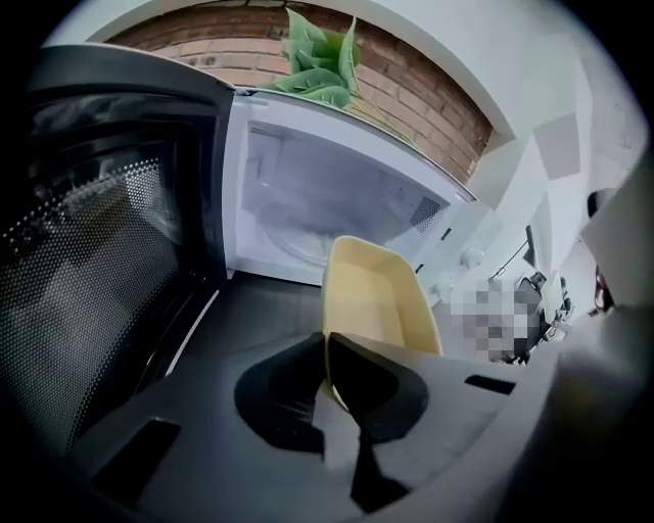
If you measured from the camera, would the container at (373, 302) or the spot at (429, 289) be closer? The container at (373, 302)
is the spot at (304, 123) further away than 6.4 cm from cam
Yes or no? Yes
